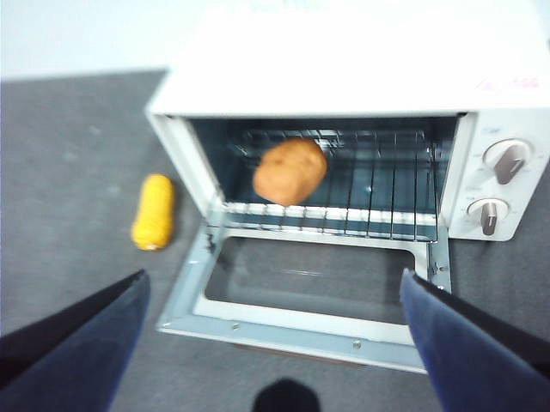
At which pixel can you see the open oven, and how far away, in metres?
(361,77), 0.349 metres

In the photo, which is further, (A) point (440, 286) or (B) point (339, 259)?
(B) point (339, 259)

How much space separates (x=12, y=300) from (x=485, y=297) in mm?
572

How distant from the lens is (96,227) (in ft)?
1.840

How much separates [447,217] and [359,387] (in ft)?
1.208

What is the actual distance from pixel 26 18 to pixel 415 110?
2.760 feet

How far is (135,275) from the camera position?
3.78 inches

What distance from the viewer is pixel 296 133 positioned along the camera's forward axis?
533 mm

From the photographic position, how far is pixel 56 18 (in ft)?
2.553

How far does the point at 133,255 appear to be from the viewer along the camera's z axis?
51.9 cm

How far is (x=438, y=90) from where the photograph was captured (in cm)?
32.0

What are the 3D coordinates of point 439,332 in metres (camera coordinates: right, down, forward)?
(0.036, 0.029, 0.088)

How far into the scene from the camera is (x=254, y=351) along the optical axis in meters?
0.413

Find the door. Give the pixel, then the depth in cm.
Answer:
(301, 296), 44.5 cm

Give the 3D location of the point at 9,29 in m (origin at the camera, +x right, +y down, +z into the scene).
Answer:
(-0.574, -0.369, 0.810)

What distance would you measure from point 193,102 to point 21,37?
27.85 inches

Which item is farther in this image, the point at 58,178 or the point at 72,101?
the point at 72,101

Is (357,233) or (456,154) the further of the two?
(357,233)

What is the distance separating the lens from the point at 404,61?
0.354 meters
